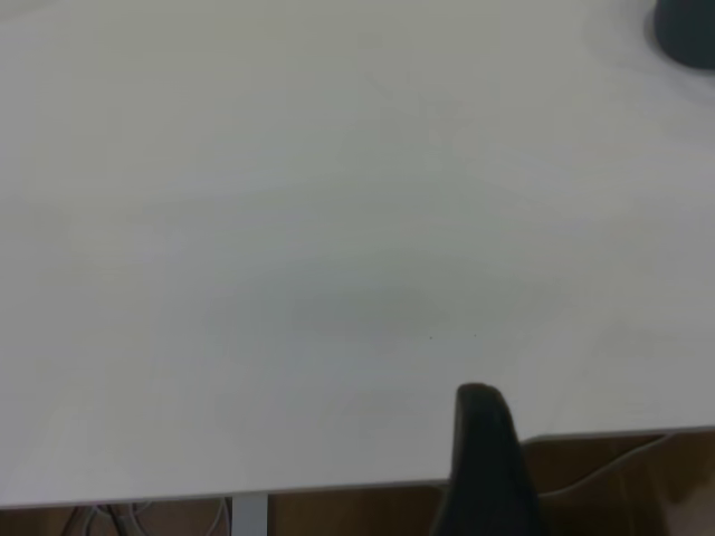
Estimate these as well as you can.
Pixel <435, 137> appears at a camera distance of 55.8 cm.
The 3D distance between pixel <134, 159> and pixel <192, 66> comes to 10.5 cm.
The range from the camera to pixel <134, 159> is 56.1 cm.
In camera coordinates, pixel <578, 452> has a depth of 127.6 cm.
